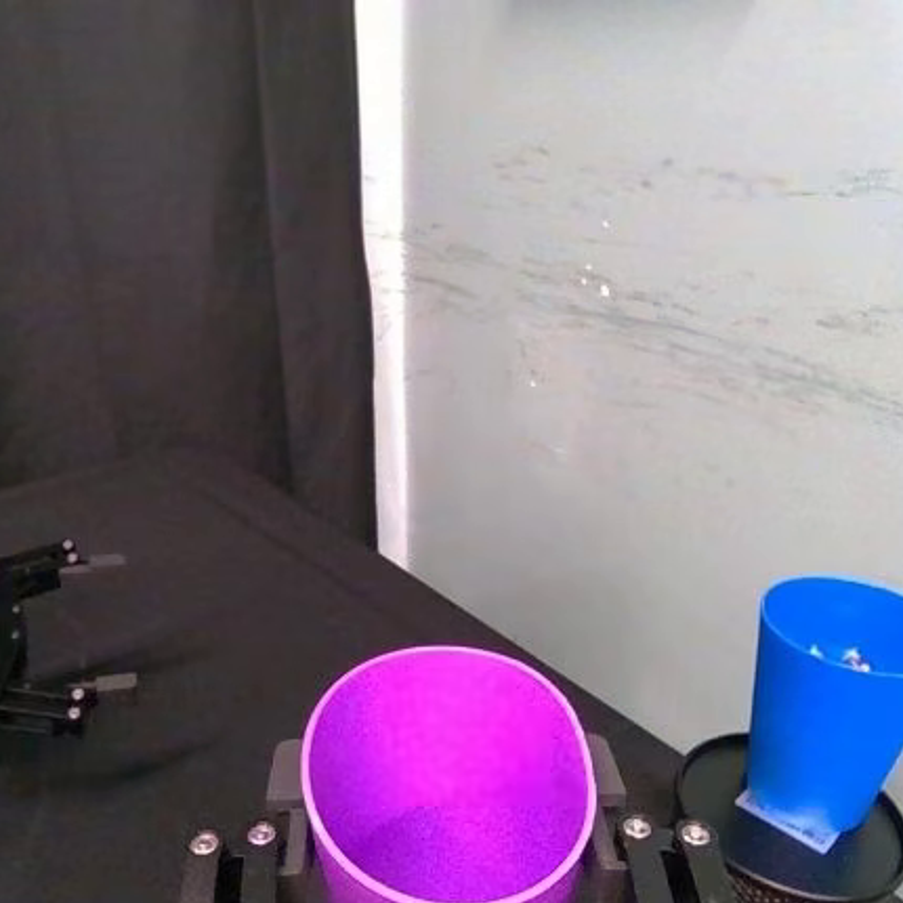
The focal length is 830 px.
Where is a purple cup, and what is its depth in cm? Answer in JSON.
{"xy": [450, 792], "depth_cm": 17.3}
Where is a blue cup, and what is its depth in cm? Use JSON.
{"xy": [847, 683], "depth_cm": 27.3}
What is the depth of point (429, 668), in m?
0.165
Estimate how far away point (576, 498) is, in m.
0.879
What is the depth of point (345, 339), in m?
0.981
